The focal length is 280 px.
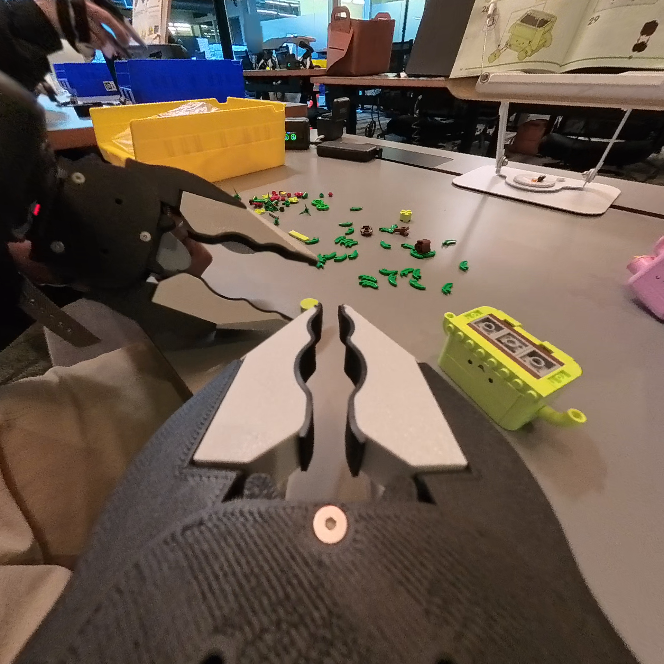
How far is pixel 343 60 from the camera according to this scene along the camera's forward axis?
6.353 ft

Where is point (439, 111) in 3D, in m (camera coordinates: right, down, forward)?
(0.707, -1.454, 1.840)

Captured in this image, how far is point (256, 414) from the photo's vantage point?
0.247ft

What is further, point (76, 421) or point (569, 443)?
point (76, 421)

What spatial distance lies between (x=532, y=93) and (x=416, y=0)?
21.899 ft

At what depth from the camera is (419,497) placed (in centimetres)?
6.1

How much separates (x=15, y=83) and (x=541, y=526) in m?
0.18

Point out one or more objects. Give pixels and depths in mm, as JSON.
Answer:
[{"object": "yellow bin", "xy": [201, 136], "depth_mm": 456}, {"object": "open instruction booklet", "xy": [560, 36], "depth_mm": 331}, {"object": "lime-green lego planter", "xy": [506, 366], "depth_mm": 149}, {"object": "white stand", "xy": [538, 192], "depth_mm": 449}]

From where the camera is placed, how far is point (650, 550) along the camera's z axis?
124mm

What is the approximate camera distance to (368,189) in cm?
48.4

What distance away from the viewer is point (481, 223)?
377 mm

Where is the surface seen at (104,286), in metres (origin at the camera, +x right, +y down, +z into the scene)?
(-0.132, -0.026, 0.162)

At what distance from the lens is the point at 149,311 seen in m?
0.17

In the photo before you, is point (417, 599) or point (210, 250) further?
point (210, 250)

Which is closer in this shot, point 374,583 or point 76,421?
point 374,583

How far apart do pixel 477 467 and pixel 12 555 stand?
286mm

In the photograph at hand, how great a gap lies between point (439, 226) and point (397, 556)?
0.39 meters

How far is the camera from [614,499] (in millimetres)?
138
